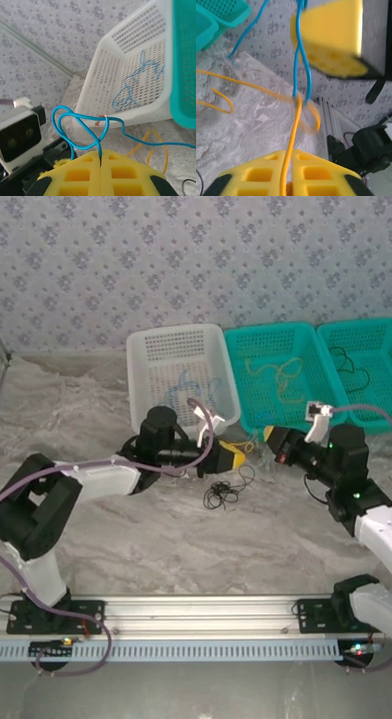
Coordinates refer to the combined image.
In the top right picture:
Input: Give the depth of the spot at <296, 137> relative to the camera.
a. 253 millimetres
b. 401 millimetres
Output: b
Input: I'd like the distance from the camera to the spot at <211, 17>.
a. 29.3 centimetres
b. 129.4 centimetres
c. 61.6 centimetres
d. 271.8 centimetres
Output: a
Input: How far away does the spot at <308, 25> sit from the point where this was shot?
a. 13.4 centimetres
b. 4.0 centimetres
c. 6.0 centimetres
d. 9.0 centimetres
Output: d
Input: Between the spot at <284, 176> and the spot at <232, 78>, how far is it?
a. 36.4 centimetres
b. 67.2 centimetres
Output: a
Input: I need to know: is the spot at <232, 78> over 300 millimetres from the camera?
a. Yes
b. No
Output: a
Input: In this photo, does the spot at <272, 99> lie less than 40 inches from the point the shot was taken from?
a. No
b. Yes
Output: b
